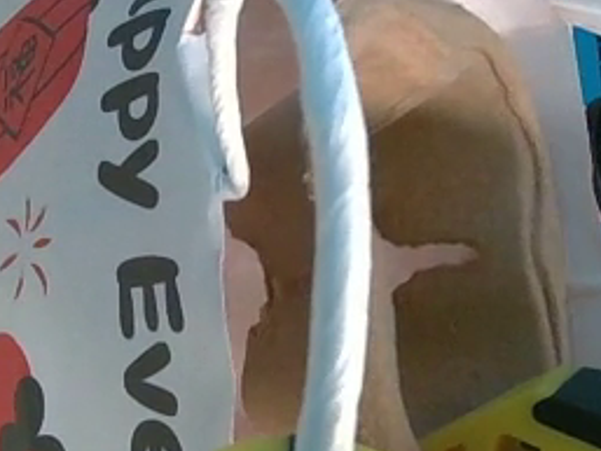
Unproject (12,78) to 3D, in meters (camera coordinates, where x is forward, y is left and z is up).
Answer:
(0.186, 0.060, 0.031)

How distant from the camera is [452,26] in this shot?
0.191 m

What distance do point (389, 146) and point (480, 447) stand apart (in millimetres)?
71

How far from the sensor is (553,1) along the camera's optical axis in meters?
0.509

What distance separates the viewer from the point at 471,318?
0.219 meters

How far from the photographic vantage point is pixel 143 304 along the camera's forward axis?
13.1 cm

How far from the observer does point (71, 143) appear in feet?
0.524

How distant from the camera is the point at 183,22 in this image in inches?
5.56

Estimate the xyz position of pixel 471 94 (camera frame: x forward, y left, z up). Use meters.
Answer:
(0.203, -0.038, 0.029)

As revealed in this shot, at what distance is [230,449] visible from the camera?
86 millimetres

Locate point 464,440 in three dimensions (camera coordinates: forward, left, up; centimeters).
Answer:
(19.0, -3.3, -4.3)

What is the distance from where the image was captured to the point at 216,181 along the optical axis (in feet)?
0.409

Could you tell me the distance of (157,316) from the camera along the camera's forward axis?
0.127m
